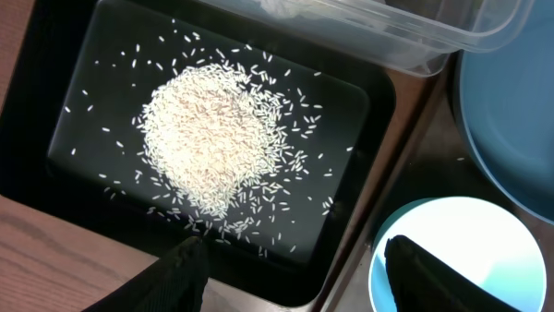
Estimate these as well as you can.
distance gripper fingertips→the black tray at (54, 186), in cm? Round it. 27 centimeters
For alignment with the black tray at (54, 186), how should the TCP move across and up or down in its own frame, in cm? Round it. left by 21 centimeters, then down by 7 centimeters
